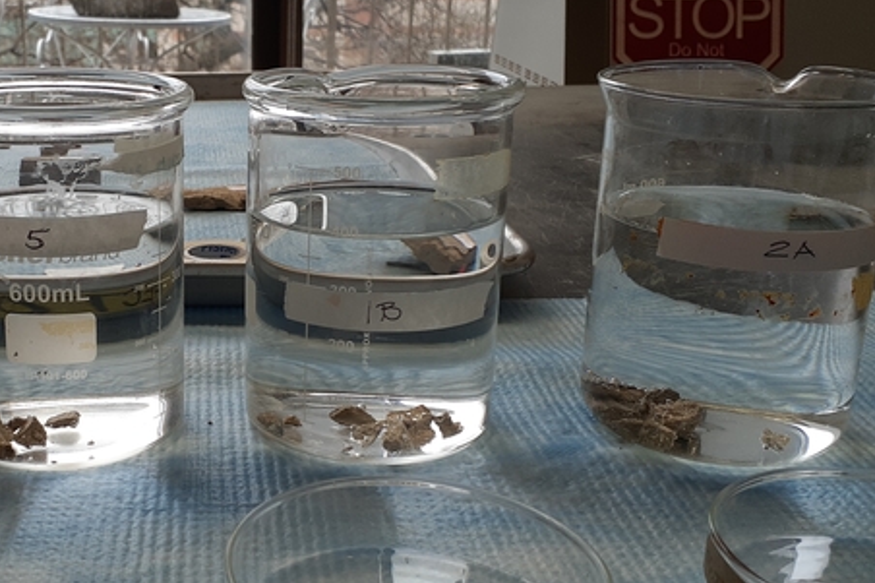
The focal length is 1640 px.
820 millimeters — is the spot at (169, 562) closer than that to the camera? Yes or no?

Yes

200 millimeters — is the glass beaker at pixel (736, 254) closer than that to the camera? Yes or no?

No

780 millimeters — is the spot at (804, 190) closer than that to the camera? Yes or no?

Yes

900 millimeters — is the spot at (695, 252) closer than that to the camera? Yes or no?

Yes

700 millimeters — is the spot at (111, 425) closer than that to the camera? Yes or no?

Yes

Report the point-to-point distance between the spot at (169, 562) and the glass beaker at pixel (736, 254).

~196 millimeters

